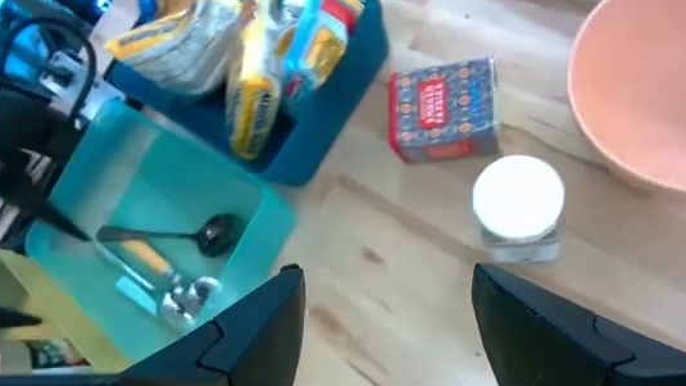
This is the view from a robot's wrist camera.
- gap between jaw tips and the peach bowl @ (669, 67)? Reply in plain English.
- The straight-line distance between the gripper tips and the peach bowl @ (669, 67) is 0.292 m.
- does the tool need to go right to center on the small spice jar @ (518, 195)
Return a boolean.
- True
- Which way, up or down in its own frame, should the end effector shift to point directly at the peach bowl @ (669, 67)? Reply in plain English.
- In the gripper's frame, pointing straight at the peach bowl @ (669, 67) requires the gripper to move up.
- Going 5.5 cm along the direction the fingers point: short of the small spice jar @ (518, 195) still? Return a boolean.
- True
